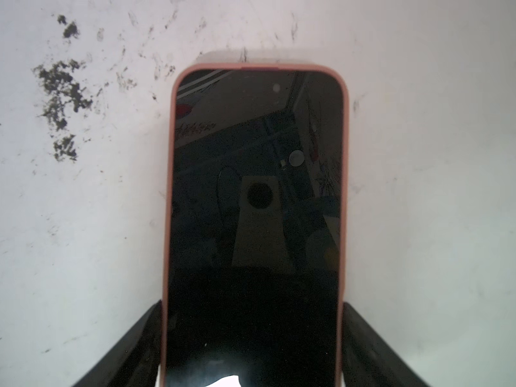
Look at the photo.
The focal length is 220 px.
Q: Along the gripper's pointing direction, how far is the fingertip plane from the phone at (257,198)? Use millimeters. Roughly is fine.
A: 15 mm.
Q: Can you confirm the jaws are lined up with the phone at (257,198) to within 23 mm?
A) No B) Yes
A: A) No
